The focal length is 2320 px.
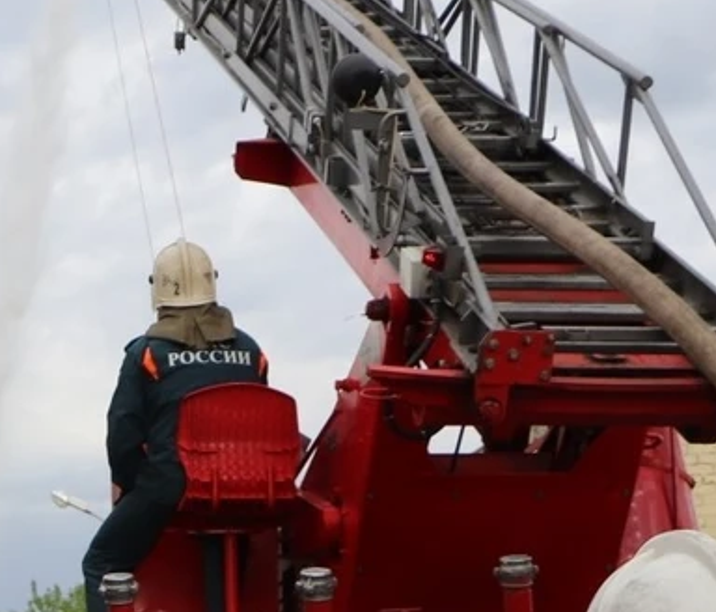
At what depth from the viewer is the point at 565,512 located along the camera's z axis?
817 centimetres

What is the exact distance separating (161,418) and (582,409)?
5.26 feet

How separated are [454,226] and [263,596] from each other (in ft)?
5.14

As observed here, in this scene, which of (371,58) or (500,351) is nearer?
(500,351)

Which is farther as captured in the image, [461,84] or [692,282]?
[461,84]

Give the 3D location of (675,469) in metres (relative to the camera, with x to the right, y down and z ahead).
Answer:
(1.16, 0.60, 8.49)

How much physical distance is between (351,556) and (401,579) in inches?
9.8

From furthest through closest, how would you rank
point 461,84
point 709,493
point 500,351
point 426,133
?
1. point 709,493
2. point 461,84
3. point 426,133
4. point 500,351

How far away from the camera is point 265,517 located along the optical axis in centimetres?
811

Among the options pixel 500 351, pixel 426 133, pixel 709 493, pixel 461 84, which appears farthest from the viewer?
pixel 709 493

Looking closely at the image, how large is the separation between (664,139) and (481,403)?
192 centimetres

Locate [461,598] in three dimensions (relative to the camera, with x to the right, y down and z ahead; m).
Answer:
(0.37, 1.04, 8.26)

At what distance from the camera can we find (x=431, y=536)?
813 centimetres

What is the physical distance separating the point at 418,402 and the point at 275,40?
13.6 feet

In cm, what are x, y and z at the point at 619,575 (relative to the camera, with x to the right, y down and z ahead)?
(31, 32, 276)

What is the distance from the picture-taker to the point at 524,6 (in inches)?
386

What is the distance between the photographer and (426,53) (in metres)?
10.6

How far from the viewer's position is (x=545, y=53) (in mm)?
9431

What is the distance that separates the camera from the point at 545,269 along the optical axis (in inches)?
320

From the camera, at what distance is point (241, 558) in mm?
8293

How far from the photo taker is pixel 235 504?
26.4 feet

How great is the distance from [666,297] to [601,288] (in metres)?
1.07
